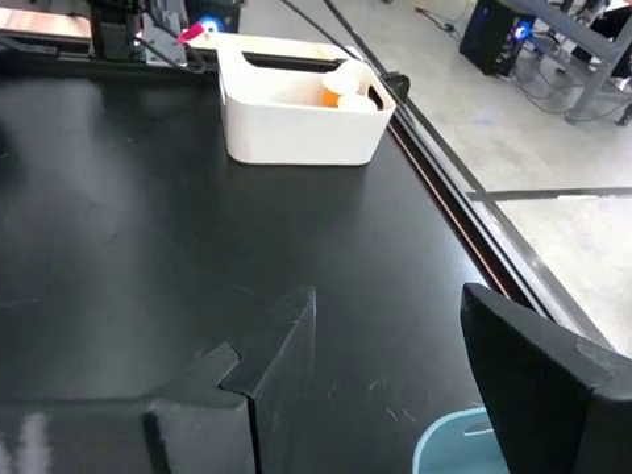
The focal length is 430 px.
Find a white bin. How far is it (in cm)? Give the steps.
Location: (285, 131)
Edges: (222, 99), (385, 126)
Span in pixels = √((385 - 222)² + (126 - 99)²) = 165 px
Physical span ≈ 18.3 cm
Distance = focal length × physical span / span in pixels = 430 × 18.3 / 165 = 47.7 cm
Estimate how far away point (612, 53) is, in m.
2.806
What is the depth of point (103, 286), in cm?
33.4
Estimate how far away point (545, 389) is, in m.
0.070
